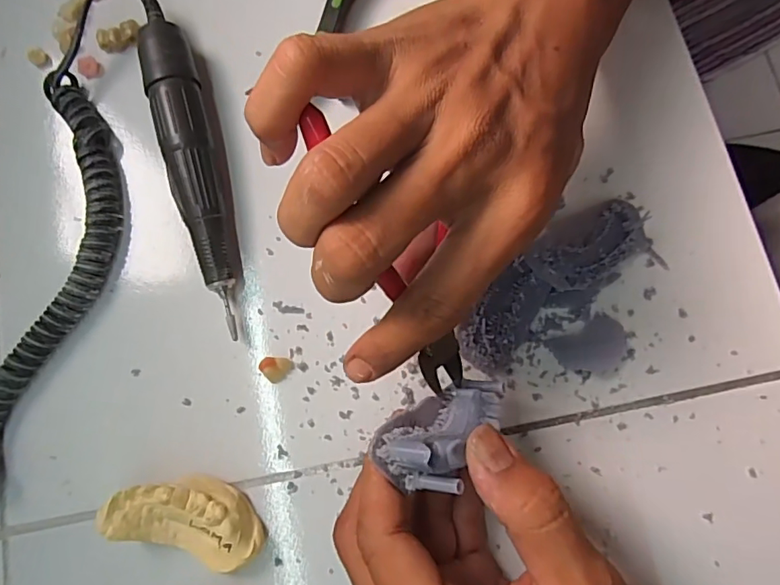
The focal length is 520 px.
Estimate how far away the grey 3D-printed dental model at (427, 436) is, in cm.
21.0
